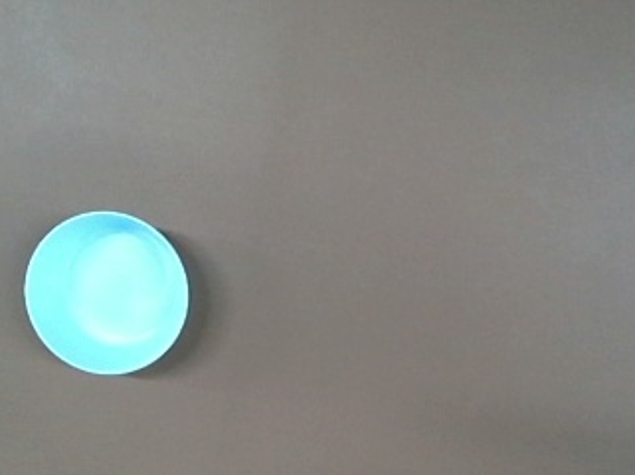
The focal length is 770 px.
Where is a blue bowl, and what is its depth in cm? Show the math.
Position in the image: (109, 291)
Opposite edges: (24, 293), (190, 293)
Size in pixels = 190 - 24 = 166 px
Actual size ≈ 12.2 cm
Distance = focal length × actual size / size in pixels = 770 × 12.2 / 166 = 56.6 cm
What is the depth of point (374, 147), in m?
0.580
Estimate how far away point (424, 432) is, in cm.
60.6
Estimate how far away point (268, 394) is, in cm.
60.5
